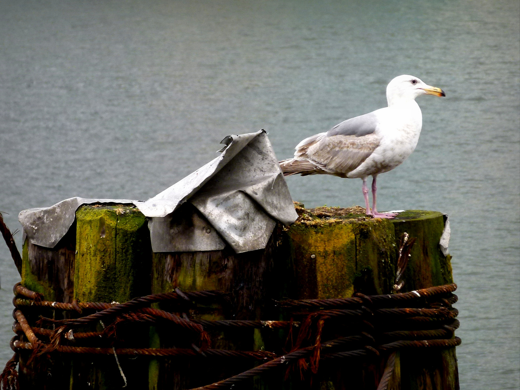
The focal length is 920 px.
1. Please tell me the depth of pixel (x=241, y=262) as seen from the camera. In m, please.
2.85 metres
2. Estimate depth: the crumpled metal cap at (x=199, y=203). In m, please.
2.86 metres
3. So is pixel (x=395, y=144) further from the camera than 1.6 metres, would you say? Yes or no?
yes
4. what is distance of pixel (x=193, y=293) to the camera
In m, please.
2.79 metres
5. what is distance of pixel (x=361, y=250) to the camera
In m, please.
2.92 metres
